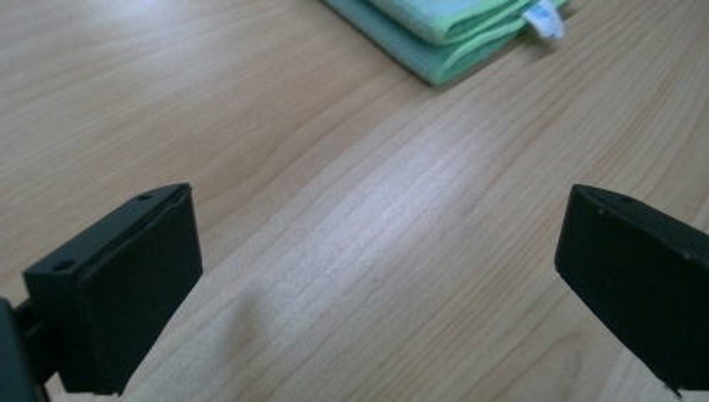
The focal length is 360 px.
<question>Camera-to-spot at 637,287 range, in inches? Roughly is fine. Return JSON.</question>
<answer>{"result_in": 3}</answer>
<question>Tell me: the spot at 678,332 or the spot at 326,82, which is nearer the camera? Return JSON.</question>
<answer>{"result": "spot at 678,332"}</answer>
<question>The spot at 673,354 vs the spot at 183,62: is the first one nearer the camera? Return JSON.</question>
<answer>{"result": true}</answer>
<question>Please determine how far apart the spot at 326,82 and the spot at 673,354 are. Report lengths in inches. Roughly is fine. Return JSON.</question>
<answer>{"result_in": 6}</answer>
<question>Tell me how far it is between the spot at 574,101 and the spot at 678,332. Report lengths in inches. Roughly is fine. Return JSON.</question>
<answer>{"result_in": 6}</answer>
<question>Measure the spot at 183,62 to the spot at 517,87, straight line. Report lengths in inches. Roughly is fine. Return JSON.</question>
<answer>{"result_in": 6}</answer>
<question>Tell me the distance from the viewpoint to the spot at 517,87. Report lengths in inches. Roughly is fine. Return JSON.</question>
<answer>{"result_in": 7}</answer>
